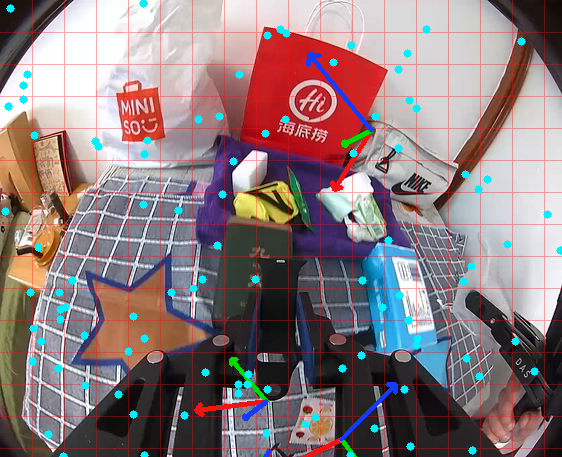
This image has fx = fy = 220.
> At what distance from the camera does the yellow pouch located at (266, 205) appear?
31.4 centimeters, roughly.
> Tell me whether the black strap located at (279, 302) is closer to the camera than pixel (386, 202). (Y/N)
Y
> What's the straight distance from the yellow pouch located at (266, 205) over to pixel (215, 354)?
Around 26.2 centimeters, point to point.
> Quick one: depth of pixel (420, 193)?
About 46.9 centimeters.
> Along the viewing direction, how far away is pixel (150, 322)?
Estimated at 20.7 centimeters.
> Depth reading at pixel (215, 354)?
Approximately 7.1 centimeters.
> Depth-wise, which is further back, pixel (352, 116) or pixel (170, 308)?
It's pixel (352, 116).
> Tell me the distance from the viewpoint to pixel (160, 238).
Close to 27.2 centimeters.
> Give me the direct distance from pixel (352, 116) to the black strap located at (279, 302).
38.2 centimeters or so.
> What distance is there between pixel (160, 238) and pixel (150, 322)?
Close to 11.8 centimeters.
